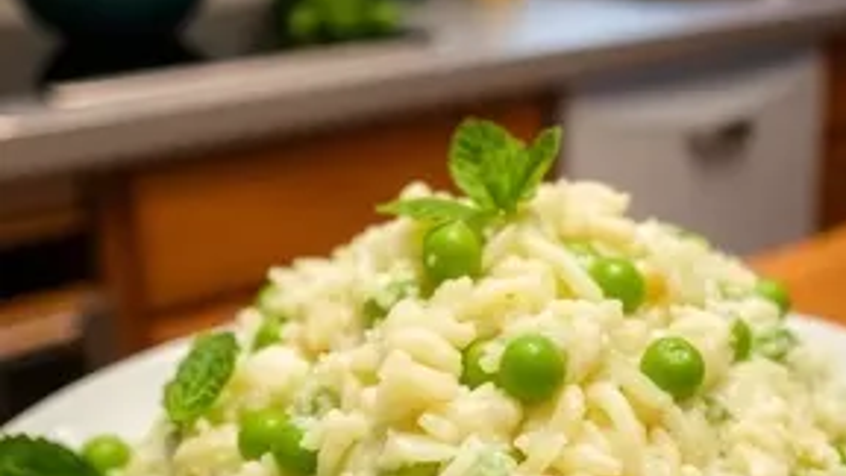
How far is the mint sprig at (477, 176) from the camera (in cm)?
30.6
